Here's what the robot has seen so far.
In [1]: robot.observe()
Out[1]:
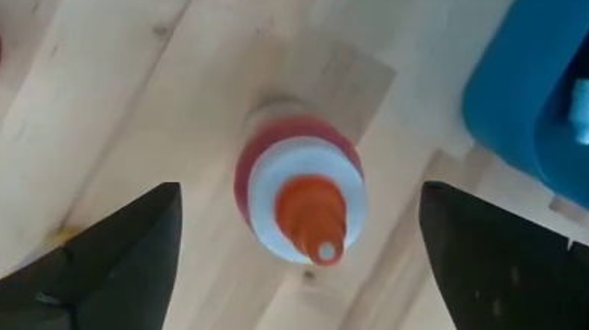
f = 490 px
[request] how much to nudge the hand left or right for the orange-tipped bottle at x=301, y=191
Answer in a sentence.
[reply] The left/right displacement of the orange-tipped bottle at x=301, y=191 relative to the tool tip is 0.3cm left.
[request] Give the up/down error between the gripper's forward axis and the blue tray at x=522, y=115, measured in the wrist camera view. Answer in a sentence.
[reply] In the gripper's frame, the blue tray at x=522, y=115's up/down displacement from the approach line is 0.5cm up.
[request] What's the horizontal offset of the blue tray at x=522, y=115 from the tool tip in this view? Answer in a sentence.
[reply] The lateral move that lines the hand up with the blue tray at x=522, y=115 is 7.1cm right.
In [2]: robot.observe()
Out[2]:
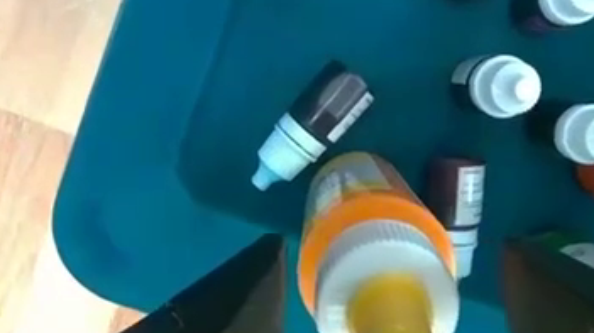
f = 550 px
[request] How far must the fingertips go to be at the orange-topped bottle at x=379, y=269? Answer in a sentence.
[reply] The orange-topped bottle at x=379, y=269 is located 1.2cm from the end effector's fingertips.
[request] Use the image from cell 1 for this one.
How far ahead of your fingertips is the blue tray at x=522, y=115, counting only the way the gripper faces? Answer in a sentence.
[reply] The blue tray at x=522, y=115 lies ahead of the gripper tips, along the gripper axis, by 4.9cm.
